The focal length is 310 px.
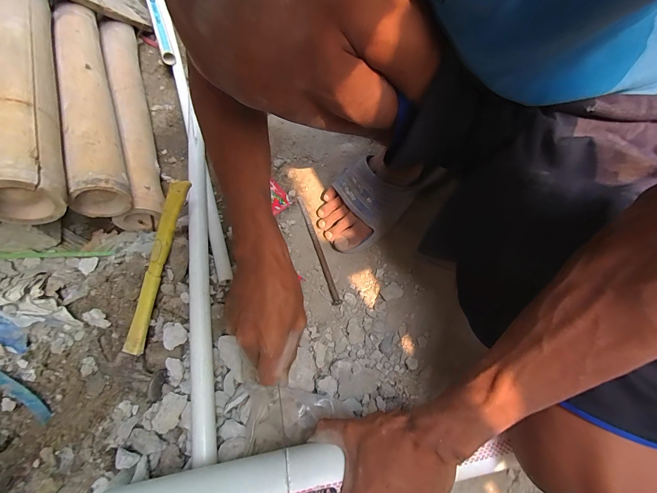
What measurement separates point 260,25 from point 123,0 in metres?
0.768

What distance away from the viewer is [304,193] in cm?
53.9

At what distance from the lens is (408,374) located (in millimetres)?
419

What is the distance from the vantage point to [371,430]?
0.288 m

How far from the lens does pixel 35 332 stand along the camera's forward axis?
1.368ft

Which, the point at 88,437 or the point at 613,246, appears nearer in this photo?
the point at 613,246

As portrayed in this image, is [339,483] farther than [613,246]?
Yes

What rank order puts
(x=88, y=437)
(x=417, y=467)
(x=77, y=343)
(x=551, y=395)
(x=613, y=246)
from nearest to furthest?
(x=613, y=246)
(x=551, y=395)
(x=417, y=467)
(x=88, y=437)
(x=77, y=343)

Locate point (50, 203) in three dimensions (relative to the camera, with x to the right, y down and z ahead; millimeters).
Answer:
(-315, -49, 351)

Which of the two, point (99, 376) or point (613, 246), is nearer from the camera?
point (613, 246)

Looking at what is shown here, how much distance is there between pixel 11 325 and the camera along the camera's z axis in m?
0.408

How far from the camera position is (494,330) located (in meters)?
0.305

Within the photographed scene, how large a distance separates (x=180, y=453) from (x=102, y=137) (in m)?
0.410

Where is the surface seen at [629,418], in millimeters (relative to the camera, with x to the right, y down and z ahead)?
(219, 125, 225)

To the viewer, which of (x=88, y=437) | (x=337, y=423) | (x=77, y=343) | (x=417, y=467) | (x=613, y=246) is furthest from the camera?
(x=77, y=343)

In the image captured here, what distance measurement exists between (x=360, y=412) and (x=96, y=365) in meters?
0.346

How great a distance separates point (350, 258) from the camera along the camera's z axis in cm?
49.1

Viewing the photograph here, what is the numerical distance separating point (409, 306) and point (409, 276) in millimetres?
45

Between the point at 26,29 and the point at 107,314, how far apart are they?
0.400 meters

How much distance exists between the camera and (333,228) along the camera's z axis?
0.491m

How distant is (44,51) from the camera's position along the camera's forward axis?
1.407 feet

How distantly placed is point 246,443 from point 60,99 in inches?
20.29

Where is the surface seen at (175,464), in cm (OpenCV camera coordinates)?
(-17.2, 24.4, 34.7)
